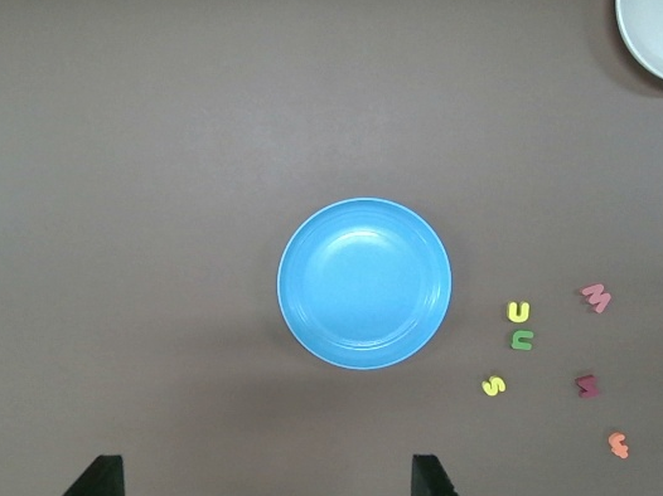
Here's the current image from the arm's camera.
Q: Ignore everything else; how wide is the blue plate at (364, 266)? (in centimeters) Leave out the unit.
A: 19.6
